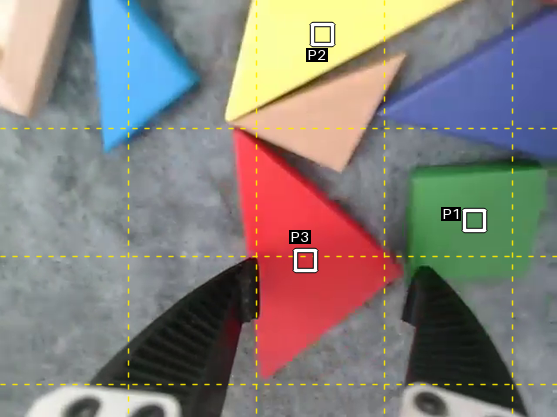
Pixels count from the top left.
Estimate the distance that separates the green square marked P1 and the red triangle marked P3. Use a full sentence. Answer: A string stretched from the green square marked P1 to the red triangle marked P3 would measure 5.8 cm.
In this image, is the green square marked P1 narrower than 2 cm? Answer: no
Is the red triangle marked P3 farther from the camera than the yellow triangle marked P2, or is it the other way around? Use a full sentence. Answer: Checking the red triangle marked P3 against the yellow triangle marked P2, the farther from the camera turns out to be the red triangle.
